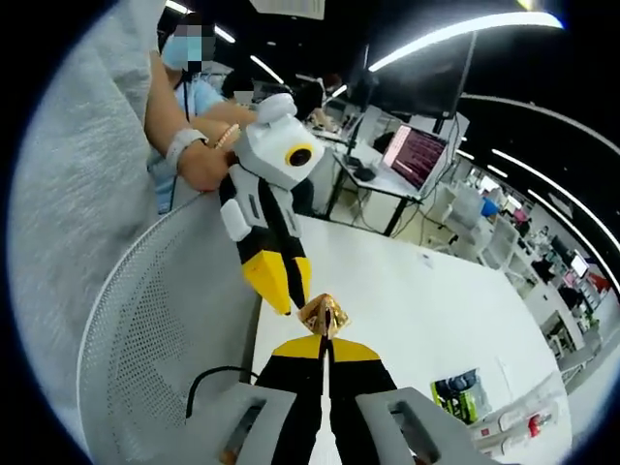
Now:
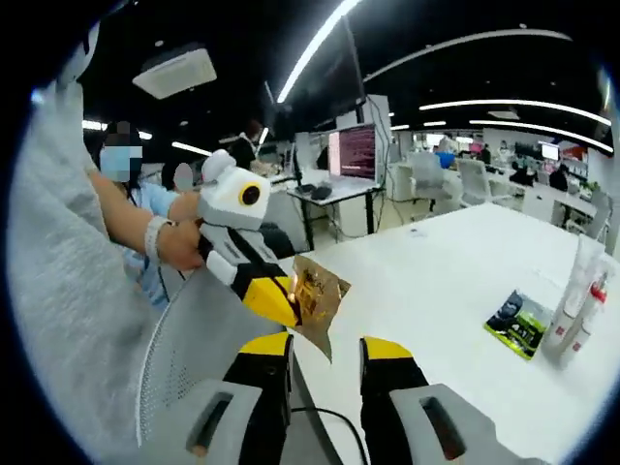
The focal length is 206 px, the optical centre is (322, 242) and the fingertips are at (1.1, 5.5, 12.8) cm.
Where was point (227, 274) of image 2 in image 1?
[237, 229]
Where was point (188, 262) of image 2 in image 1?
[203, 185]
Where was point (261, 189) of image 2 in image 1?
[312, 154]
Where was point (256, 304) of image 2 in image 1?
[254, 276]
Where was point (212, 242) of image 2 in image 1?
[236, 188]
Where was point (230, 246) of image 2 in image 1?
[253, 201]
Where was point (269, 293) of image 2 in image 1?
[274, 272]
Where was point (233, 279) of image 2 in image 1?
[242, 238]
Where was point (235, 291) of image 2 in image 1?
[239, 248]
